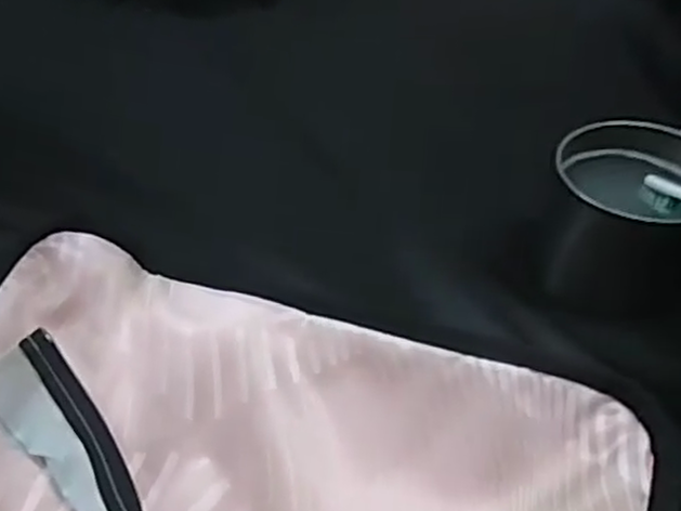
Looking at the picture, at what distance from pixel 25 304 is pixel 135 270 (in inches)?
2.84

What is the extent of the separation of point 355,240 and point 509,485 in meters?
0.27

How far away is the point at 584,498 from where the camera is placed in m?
0.36

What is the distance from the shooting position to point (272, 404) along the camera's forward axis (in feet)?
1.32

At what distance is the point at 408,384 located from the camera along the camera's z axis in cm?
40.3

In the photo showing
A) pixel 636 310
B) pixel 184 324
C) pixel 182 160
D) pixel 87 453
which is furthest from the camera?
pixel 182 160

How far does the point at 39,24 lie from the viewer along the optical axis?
773 millimetres

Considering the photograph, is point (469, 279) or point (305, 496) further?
point (469, 279)

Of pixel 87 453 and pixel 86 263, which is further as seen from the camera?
pixel 86 263

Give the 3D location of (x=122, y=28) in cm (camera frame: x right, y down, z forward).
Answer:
(-22.7, -23.4, 79.6)

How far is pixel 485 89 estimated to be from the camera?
80.6 centimetres

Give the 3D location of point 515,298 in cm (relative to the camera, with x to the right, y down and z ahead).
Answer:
(11.7, 3.1, 57.3)

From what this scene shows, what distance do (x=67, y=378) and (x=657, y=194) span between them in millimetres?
381

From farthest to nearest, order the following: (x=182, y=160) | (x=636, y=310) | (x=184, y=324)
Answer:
(x=182, y=160) > (x=636, y=310) > (x=184, y=324)

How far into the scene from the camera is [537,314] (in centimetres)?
56.3

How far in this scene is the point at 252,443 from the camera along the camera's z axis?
1.295ft

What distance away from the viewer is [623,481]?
0.36 metres

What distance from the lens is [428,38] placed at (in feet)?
2.80

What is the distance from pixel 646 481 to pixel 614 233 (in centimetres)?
24.9

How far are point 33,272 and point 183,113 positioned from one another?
13.45 inches

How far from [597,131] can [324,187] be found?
0.20 metres

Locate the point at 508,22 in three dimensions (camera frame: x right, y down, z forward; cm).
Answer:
(16.5, -23.9, 86.8)

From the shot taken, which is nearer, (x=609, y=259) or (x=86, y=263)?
(x=86, y=263)
